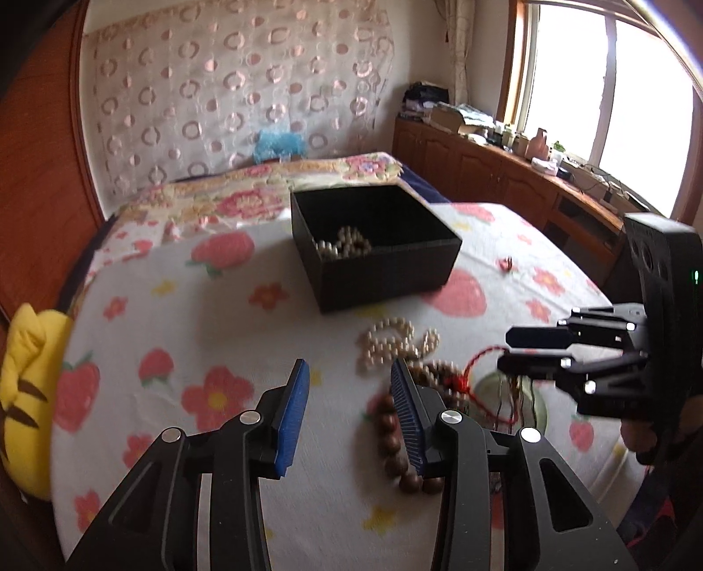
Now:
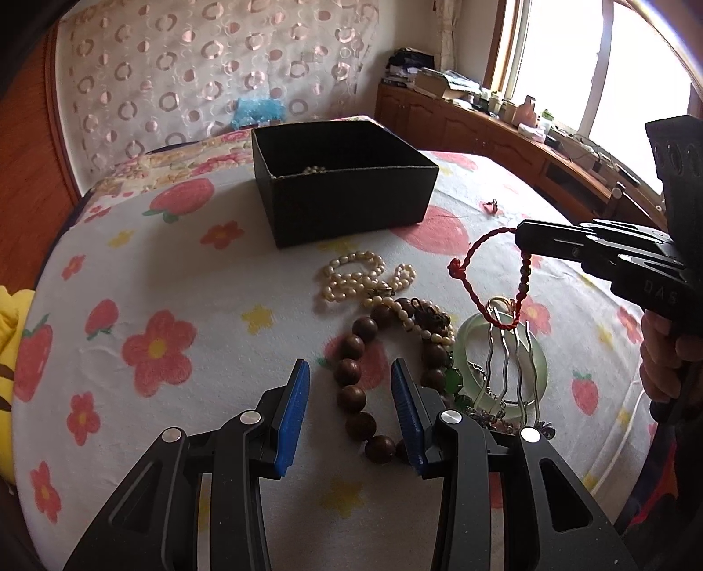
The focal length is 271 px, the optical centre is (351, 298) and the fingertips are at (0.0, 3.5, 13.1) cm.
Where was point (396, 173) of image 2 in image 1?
[425, 251]
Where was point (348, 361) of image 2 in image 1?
[386, 416]
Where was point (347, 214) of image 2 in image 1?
[383, 285]
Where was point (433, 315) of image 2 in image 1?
[454, 375]
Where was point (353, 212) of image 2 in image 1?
[388, 283]
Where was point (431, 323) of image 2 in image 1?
[452, 383]
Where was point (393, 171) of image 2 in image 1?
[423, 250]
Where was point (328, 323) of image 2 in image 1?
[369, 384]
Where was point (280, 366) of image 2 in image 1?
[331, 420]
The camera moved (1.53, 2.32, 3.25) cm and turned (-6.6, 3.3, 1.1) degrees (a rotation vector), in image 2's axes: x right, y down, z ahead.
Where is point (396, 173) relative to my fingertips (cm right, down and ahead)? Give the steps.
In image 1: (425, 251)
Lens distortion: too large to triangulate
Depth ≈ 17.2 cm
Right of the camera ≈ 3.1 cm
Down from the camera ≈ -8.7 cm
From the fingertips = (right, down, depth) − fingertips = (3.1, -8.7, 17.2) − (0.0, 3.5, 13.1) = (3.1, -12.2, 4.1) cm
Would the fingertips close on that exact spot? no
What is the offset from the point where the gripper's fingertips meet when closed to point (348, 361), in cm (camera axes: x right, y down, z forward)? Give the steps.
In image 1: (386, 416)
Lens distortion: too large to triangulate
Depth ≈ 12.9 cm
Right of the camera = (x − centre x) × depth / focal length = (348 − 351) × 12.9 / 271 = -0.1 cm
Down from the camera = (y − centre y) × depth / focal length = (361 − 298) × 12.9 / 271 = 3.0 cm
From the fingertips = (right, down, depth) − fingertips = (-0.1, 3.0, 12.9) − (0.0, 3.5, 13.1) = (-0.1, -0.5, -0.2) cm
Would the fingertips close on that exact spot? yes
